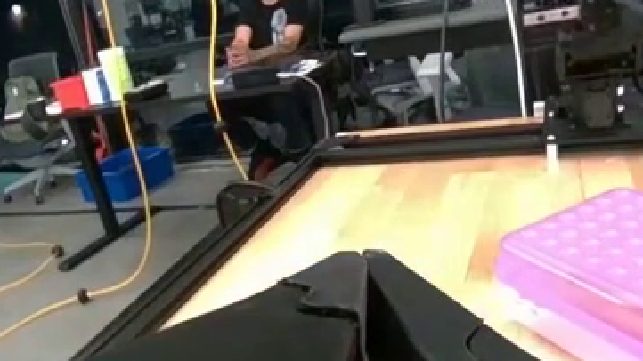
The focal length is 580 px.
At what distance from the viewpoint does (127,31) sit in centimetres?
411.2

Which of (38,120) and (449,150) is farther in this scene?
(38,120)

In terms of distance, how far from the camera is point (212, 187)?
3746 mm

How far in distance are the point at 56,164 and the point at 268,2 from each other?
105.11 inches

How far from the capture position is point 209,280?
56.2 centimetres

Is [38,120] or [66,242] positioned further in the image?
[66,242]

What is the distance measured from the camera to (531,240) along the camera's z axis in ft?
1.275

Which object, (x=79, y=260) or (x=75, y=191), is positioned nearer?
(x=79, y=260)

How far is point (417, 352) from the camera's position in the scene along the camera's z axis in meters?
0.070

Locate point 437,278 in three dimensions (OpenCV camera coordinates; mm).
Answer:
(97, 83, 493)

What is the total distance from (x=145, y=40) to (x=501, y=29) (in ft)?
11.518

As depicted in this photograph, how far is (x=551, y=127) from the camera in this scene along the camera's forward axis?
2.407 feet

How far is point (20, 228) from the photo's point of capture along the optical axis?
146.10 inches

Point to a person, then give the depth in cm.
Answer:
[268, 27], 260.1 cm

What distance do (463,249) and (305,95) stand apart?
1729 mm

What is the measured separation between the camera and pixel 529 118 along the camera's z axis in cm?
85.1

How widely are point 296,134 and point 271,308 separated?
7.723 ft

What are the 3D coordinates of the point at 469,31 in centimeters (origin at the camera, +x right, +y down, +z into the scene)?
(26.7, -27.2, 106.2)
